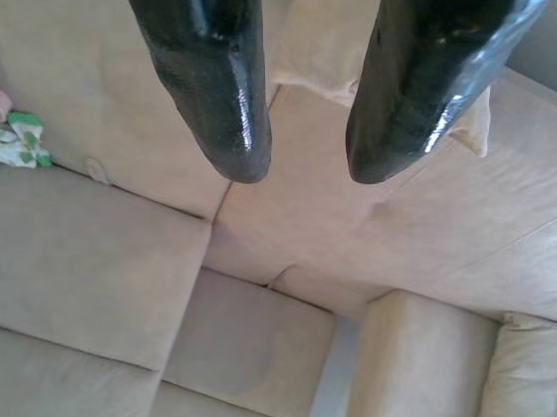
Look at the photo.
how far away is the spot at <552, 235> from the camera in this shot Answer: about 816 mm
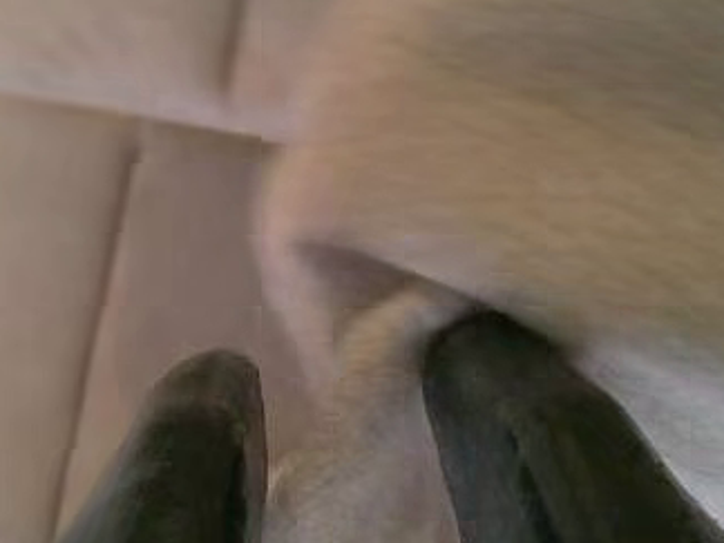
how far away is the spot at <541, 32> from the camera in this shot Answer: about 90 mm
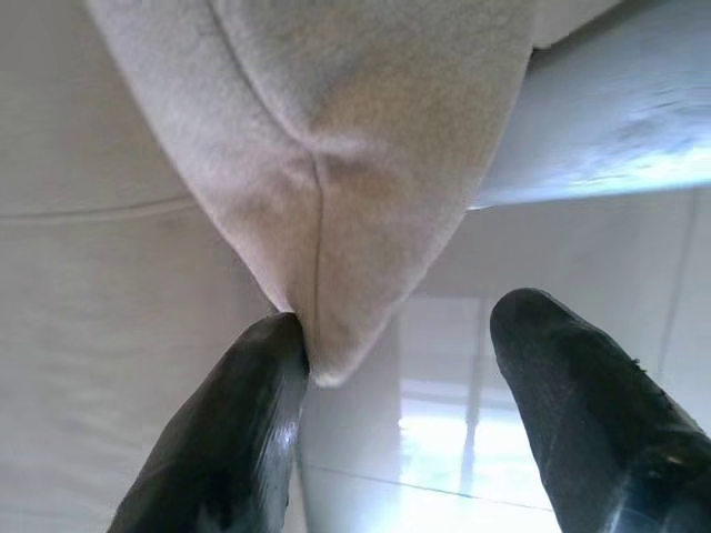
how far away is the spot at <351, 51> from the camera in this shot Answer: about 68 mm
